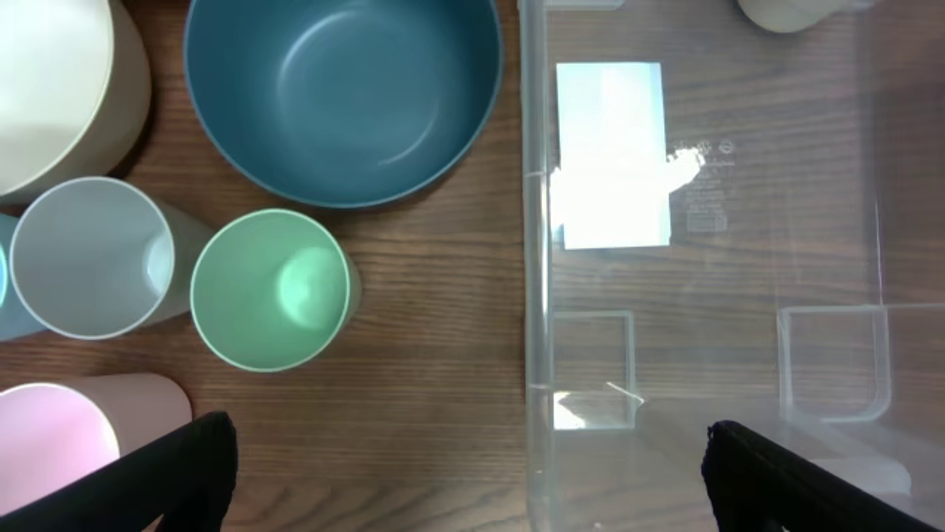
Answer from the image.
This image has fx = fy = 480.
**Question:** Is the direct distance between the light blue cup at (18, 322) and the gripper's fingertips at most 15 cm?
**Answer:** No.

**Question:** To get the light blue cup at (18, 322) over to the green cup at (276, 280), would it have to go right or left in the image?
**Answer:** Right.

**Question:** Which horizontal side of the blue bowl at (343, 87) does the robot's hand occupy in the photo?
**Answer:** Right.

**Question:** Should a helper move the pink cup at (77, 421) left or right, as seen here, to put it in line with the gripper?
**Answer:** Right.

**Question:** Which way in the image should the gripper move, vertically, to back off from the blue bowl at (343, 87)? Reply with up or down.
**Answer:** Down.

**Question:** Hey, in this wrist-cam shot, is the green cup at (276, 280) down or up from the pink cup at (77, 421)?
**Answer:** Up.

